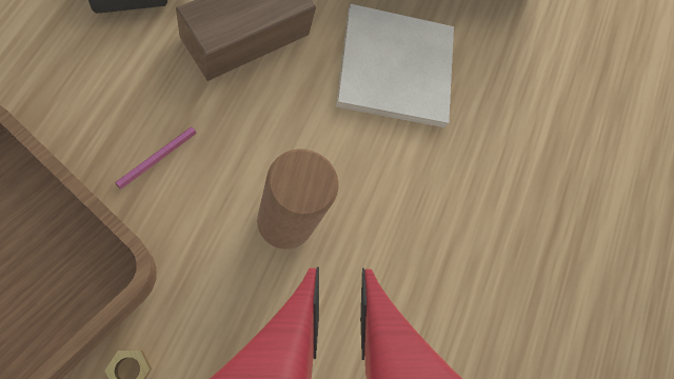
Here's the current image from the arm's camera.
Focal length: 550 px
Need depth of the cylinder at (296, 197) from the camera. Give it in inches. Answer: About 8.4 in from the camera.
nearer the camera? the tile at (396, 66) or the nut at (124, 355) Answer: It's the nut.
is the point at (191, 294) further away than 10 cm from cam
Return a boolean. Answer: True
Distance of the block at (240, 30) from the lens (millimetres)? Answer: The block at (240, 30) sits about 274 mm away.
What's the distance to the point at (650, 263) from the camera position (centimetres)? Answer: The camera is 31.2 cm from the point at (650, 263).
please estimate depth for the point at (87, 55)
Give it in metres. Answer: That's 0.284 m.
